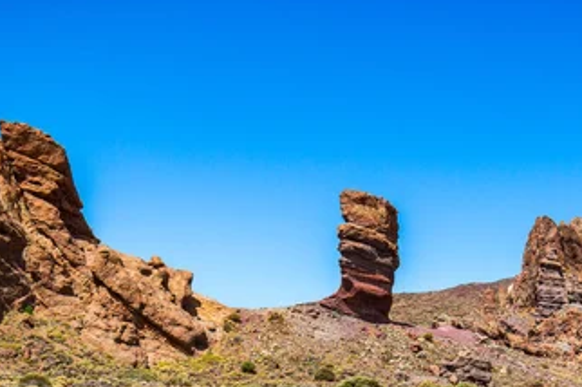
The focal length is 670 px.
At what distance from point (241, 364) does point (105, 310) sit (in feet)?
27.3

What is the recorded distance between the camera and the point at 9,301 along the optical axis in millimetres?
38175

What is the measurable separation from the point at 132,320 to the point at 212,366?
5506 mm

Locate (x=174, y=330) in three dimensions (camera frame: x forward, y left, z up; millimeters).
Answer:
(40305, 6804, -8109)

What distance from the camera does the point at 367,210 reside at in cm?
4989

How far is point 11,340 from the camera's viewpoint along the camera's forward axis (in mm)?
35644

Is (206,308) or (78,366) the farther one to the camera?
(206,308)

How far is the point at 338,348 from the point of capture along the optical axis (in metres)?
43.6

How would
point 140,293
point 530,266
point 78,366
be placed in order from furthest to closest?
point 530,266
point 140,293
point 78,366

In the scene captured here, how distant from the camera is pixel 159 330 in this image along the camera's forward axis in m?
40.5

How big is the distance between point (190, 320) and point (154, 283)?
3443mm

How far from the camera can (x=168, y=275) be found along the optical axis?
45936mm

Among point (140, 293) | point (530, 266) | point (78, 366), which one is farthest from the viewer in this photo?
point (530, 266)

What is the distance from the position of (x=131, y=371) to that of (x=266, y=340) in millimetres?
10695

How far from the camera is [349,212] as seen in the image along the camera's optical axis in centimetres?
5000

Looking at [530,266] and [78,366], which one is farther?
[530,266]

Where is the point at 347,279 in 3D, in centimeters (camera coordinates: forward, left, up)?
(4945, -425, -639)

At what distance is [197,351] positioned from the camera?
4085 cm

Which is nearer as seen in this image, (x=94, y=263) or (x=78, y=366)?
(x=78, y=366)

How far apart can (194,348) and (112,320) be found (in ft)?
16.3

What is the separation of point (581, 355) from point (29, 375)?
1314 inches

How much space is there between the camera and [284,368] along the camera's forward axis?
39.7 meters

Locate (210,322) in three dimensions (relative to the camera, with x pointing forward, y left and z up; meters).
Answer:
(45.01, 5.26, -8.61)
